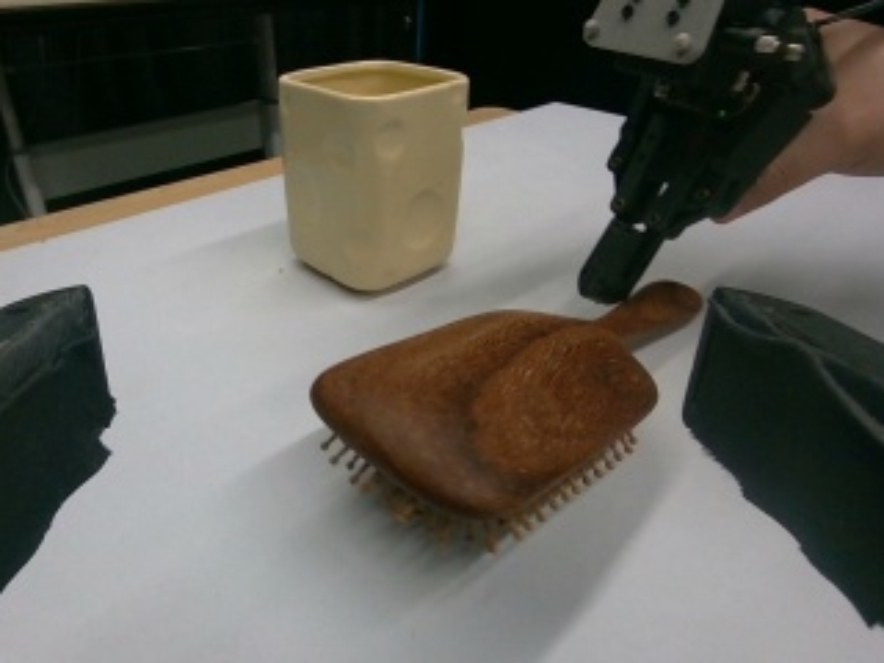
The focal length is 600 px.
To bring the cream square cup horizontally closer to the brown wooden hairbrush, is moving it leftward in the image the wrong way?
yes
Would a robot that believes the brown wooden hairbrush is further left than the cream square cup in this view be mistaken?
yes
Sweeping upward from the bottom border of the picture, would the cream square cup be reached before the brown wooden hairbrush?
no
